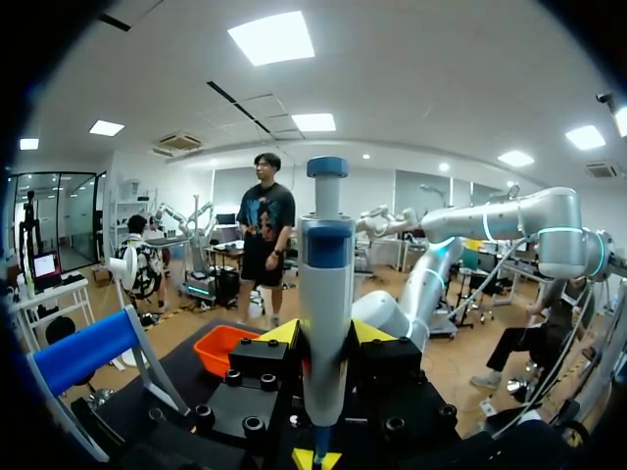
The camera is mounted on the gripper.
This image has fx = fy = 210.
Operator: Looking at this photo, is pixel (451, 286) farther from the camera than pixel (489, 187)?
Robot: No.
Operator: Identify whichever of pixel (364, 228) and pixel (173, 152) lies farther from the camera.
Robot: Pixel (173, 152).
Operator: Which of pixel (361, 221) and pixel (202, 308) is the camera farther from?
Robot: Pixel (202, 308).
Operator: How far into the scene is pixel (230, 197), counting from the camera? Round it.
Robot: 546 centimetres.
Operator: Pixel (364, 228) and pixel (230, 197): distance? Round it.
Robot: 495 centimetres.
Operator: How far is pixel (451, 286) from pixel (202, 308)? Round it.
Robot: 411 centimetres.
